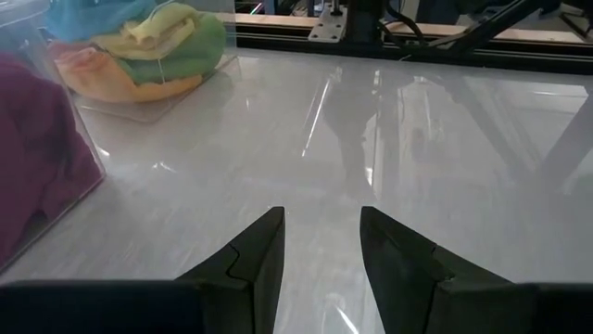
Input: The cloth at <91, 72> is the target. How far do I shift sideways and vertically to align?
Output: 232 mm to the left, then 45 mm up
Input: How much further along its pointing direction must the tool tip go to reach the level of the cloth at <91, 72>?
Output: 235 mm
